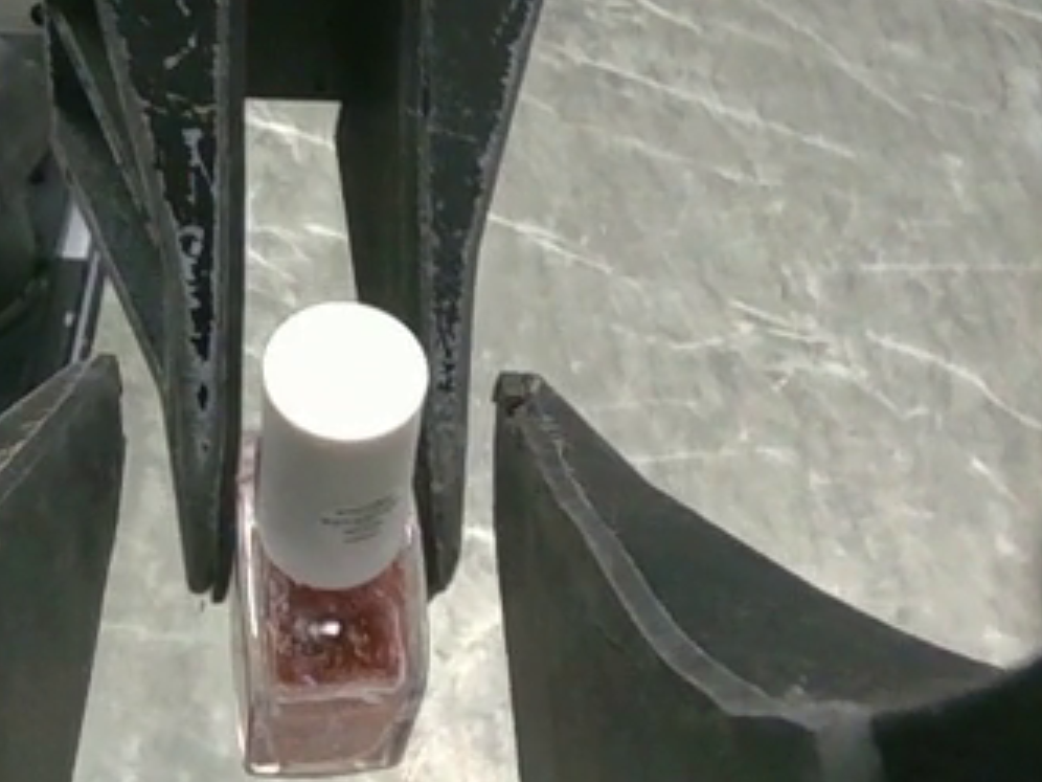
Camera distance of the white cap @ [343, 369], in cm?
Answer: Approximately 12.9 centimetres.
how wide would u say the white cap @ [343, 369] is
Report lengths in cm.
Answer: 1.5 centimetres or so.
